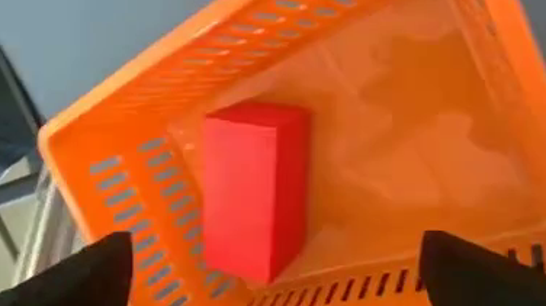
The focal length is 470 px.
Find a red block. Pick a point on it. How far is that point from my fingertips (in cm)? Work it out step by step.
Where the fingertips would meet: at (277, 248), depth ≈ 10.9 cm
Red block: at (256, 189), depth ≈ 17.3 cm
Forward = object depth - fingertip depth = 17.3 - 10.9 = 6.4 cm
Right of the fingertips ≈ -0.2 cm
Down from the fingertips ≈ -1.1 cm
Distance = √(forward² + right² + down²) = √(6.4² + (-0.2)² + (-1.1)²) = 6.5 cm
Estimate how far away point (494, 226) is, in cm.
16.0
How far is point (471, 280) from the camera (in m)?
0.087
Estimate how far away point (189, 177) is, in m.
0.220
